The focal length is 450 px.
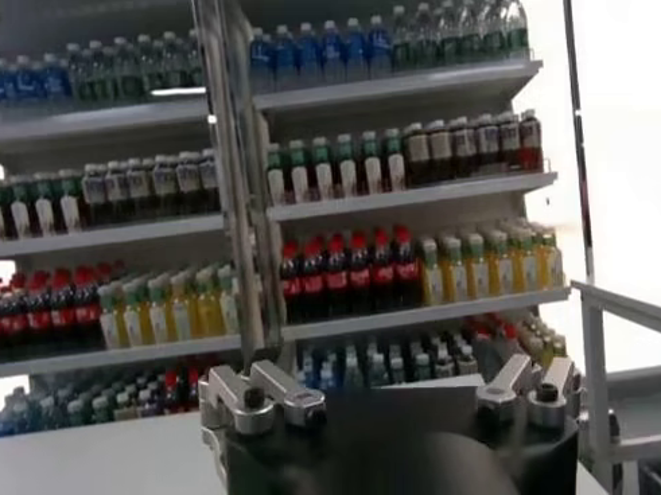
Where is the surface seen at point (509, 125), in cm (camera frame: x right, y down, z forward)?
(54.1, -36.7, 129.8)

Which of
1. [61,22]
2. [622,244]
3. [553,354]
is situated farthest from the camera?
[622,244]

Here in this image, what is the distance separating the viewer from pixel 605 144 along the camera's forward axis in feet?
5.852

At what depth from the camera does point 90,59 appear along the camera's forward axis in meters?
1.406

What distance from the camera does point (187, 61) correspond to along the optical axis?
1.373 meters

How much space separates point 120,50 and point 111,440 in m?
1.212

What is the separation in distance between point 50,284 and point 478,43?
148.3 cm

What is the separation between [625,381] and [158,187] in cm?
203.5

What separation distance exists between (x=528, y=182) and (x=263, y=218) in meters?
0.798

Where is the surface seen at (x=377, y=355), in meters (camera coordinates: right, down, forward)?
(0.145, 0.326, 1.336)

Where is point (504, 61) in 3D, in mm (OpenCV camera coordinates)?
(531, -568, 1315)

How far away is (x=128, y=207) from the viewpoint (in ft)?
4.623

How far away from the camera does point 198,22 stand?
3.951ft

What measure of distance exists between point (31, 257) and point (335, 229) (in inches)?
44.14

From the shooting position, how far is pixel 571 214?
1641 millimetres

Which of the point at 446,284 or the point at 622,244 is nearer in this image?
the point at 446,284

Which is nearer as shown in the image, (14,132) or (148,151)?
(14,132)

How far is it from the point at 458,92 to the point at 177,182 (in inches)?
36.42

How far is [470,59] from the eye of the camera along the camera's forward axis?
133.6 cm

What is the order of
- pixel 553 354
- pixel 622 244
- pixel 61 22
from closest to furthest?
pixel 553 354 → pixel 61 22 → pixel 622 244

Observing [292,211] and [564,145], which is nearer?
[292,211]

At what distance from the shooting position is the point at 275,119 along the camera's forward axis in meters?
1.487

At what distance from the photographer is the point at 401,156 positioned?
4.359 ft
